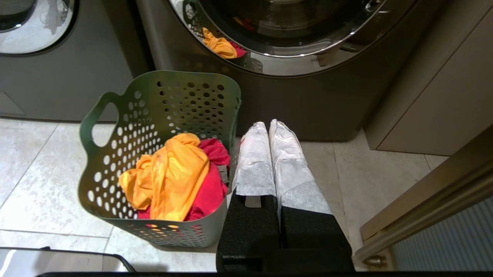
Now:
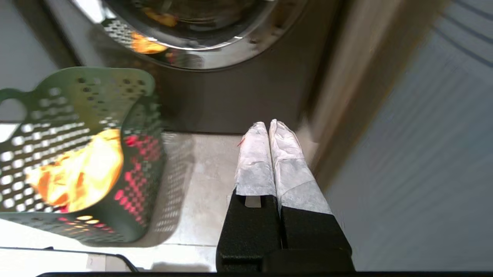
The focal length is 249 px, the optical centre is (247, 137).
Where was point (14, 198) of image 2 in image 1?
[109, 202]
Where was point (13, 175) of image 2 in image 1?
[109, 179]
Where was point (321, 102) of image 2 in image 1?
[389, 111]
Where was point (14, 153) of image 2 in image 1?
[111, 156]
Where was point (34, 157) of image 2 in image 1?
[122, 160]
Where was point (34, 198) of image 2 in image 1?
[121, 201]
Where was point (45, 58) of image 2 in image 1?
[123, 60]
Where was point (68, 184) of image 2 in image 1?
[154, 189]
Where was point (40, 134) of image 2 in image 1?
[127, 138]
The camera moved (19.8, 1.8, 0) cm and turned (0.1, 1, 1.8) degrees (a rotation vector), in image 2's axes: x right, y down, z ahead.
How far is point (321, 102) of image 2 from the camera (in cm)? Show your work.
Same point in image 1: (389, 111)
Lens distortion: small
Corrected for the turn = (389, 111) rotated by (-0.1, -1, -1.8) degrees = (382, 107)
Shift in x = 382 - 321 = 61 px
Pixels from centre = 382 - 247 = 135 px
Depth = (focal length * move right - pixels from centre * move ahead) / shift = (249 * 19.8 - 135 * 0) / 61 = (4930.2 - 0) / 61 = 4930.2 / 61 = 80.8 cm
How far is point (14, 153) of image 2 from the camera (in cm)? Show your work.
Same point in image 1: (111, 156)
Lens distortion: small
Corrected for the turn = (111, 156) rotated by (-0.1, -1, -1.8) degrees = (106, 161)
Shift in x = 106 - 14 = 92 px
Pixels from centre = 106 - 247 = -141 px
Depth = (focal length * move right - pixels from centre * move ahead) / shift = (249 * 19.8 - (-141) * 0) / 92 = (4930.2 - 0) / 92 = 4930.2 / 92 = 53.6 cm
